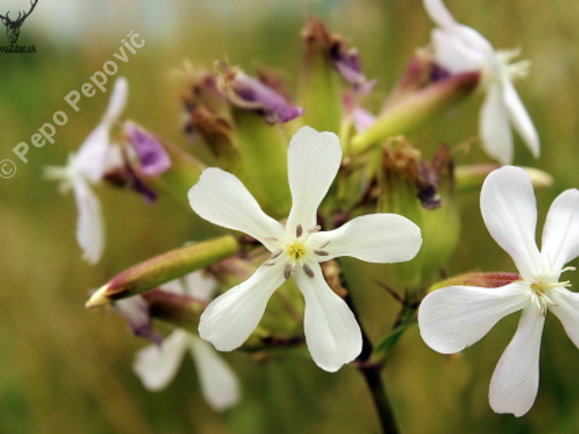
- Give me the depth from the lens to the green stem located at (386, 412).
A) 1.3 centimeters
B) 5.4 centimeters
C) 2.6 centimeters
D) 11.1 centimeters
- D
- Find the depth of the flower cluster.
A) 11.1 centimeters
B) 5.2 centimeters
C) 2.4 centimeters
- A
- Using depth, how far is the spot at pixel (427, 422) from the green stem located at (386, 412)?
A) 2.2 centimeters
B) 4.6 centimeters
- B
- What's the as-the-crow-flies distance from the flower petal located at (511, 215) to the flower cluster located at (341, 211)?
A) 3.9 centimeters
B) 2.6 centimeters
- B
